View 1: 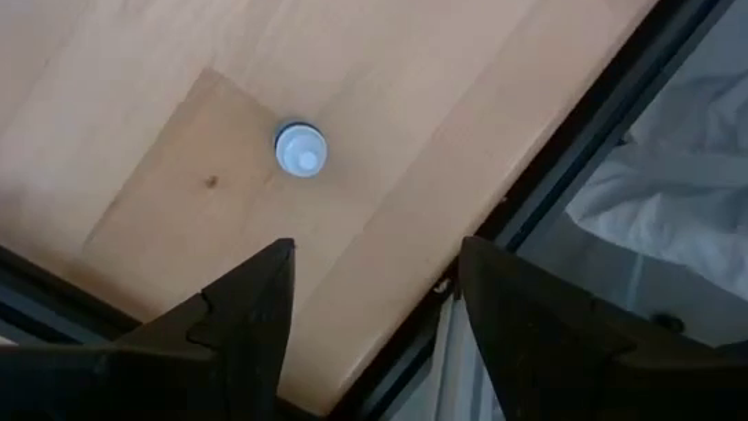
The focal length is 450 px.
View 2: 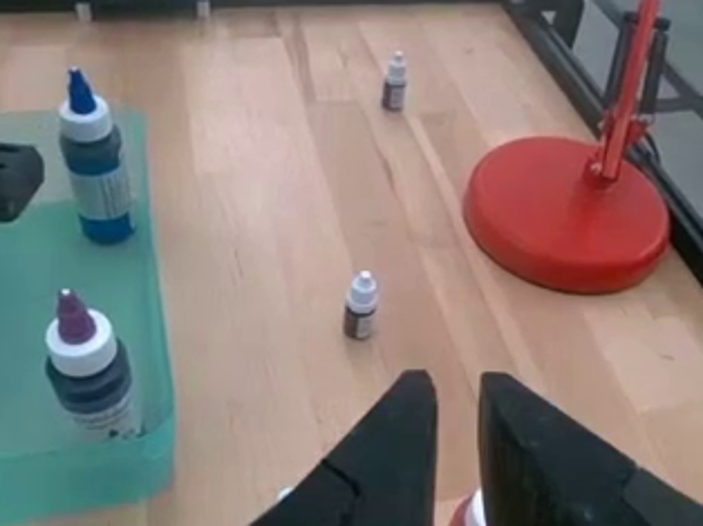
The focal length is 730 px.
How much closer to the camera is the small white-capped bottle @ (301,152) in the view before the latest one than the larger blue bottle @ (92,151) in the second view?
26.7cm
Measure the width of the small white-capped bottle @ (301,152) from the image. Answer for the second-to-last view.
1.9cm
